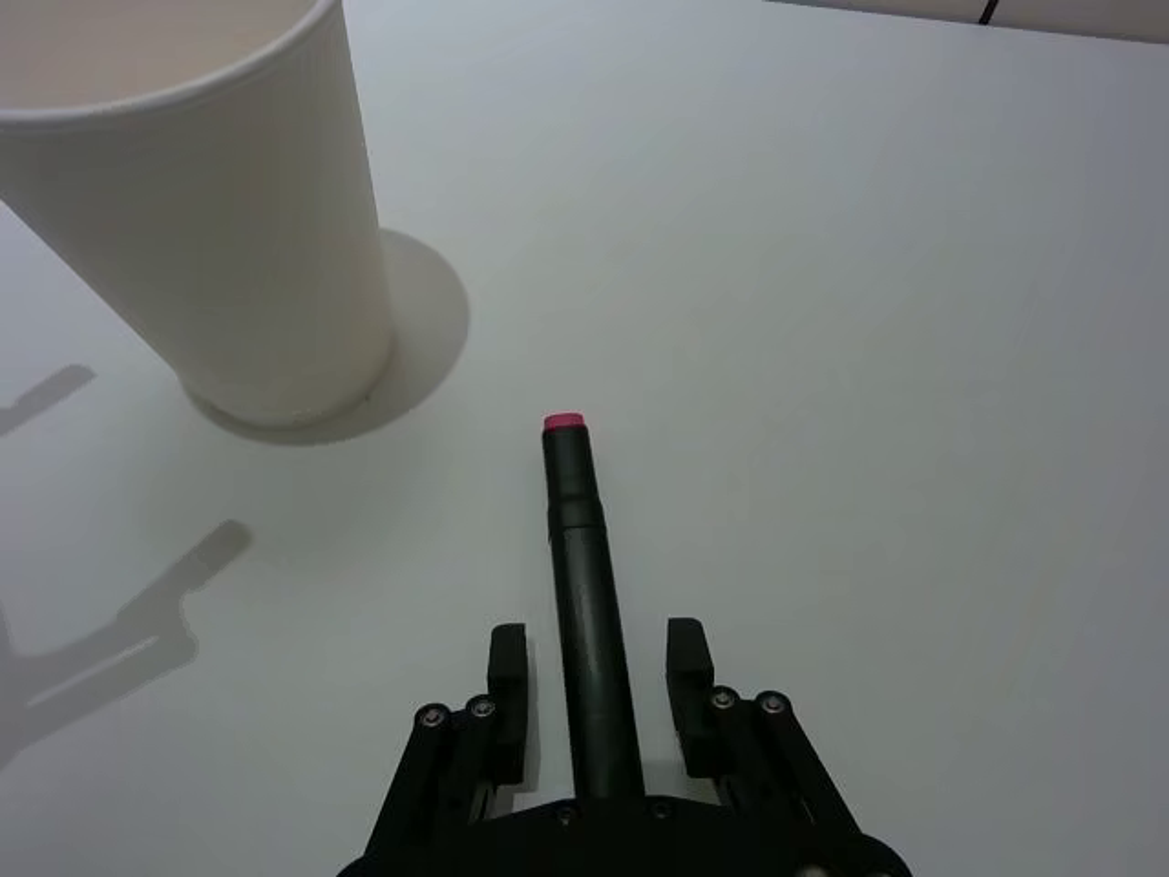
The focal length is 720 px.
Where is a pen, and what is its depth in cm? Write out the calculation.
Pixel: (585, 550)
Edges: (558, 609), (616, 603)
Size in pixels = √((616 − 558)² + (609 − 603)²) = 58 px
True size ≈ 1.5 cm
Depth = focal length × true size ÷ size in pixels = 720 × 1.5 ÷ 58 = 18.6 cm
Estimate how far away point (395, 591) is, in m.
0.194
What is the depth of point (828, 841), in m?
0.107
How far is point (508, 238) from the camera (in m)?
0.258
